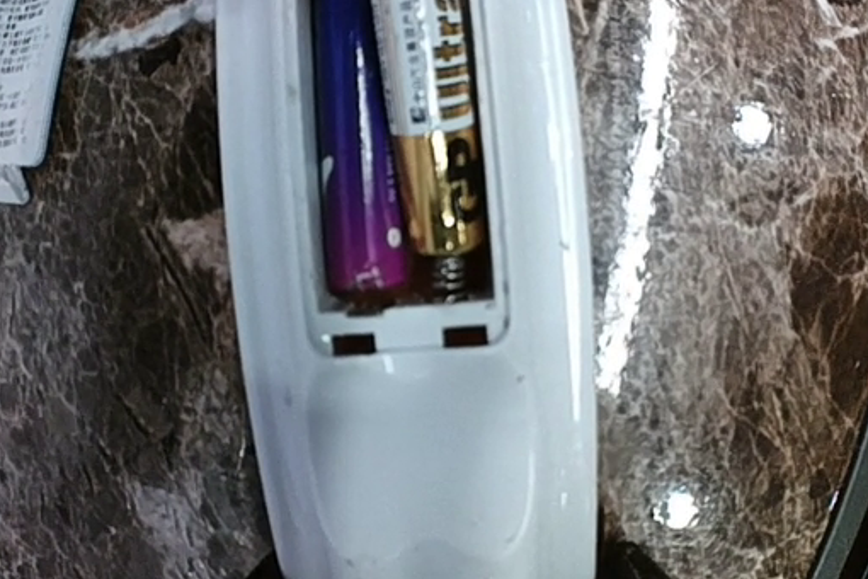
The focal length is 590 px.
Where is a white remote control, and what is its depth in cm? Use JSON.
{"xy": [422, 506], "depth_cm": 7.2}
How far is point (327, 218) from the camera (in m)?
0.07
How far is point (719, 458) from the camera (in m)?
0.09
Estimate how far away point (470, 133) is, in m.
0.07
